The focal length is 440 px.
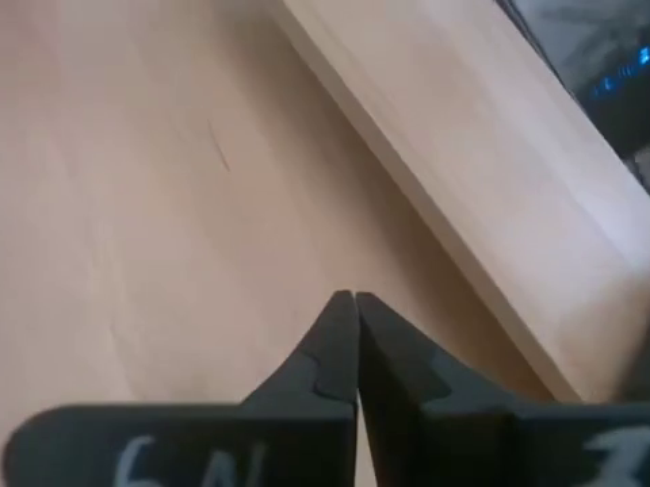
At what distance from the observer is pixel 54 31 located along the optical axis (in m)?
0.195

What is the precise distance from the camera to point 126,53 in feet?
0.682

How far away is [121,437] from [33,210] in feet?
0.525

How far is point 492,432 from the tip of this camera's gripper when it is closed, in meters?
0.067

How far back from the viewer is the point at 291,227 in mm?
213

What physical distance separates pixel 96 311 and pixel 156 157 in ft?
0.238

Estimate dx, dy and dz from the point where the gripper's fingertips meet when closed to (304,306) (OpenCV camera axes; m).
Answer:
(-0.019, 0.010, 0.090)

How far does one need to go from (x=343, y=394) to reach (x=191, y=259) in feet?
0.449

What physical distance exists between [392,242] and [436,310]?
4.3cm

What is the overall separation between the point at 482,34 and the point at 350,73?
0.447 feet

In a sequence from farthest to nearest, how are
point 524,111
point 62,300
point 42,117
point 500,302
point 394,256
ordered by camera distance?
point 524,111
point 394,256
point 500,302
point 42,117
point 62,300

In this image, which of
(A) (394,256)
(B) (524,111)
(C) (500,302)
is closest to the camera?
(C) (500,302)

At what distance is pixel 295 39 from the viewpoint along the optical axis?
21.5 centimetres

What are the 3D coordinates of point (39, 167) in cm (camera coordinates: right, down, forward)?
(-11.1, -3.0, 16.9)

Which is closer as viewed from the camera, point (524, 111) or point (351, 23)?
point (351, 23)

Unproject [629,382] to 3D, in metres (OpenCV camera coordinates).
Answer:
(0.146, 0.067, 0.212)

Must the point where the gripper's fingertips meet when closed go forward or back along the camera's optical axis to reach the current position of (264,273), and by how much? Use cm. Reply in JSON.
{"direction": "forward", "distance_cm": 8.7}

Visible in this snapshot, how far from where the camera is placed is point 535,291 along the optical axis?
0.694 ft

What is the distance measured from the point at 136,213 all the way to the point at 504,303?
0.167 metres

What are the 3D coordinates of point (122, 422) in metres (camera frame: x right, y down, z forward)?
(-0.016, 0.014, 0.034)

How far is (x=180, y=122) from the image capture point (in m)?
0.207

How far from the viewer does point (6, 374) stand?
0.139 meters

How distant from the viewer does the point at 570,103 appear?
12.24 inches

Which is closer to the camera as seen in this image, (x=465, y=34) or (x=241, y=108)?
(x=241, y=108)

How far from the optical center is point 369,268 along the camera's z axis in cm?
22.6

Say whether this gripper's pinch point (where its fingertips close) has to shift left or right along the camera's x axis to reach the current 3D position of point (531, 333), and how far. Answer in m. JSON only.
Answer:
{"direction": "right", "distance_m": 0.084}

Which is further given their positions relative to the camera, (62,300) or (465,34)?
(465,34)
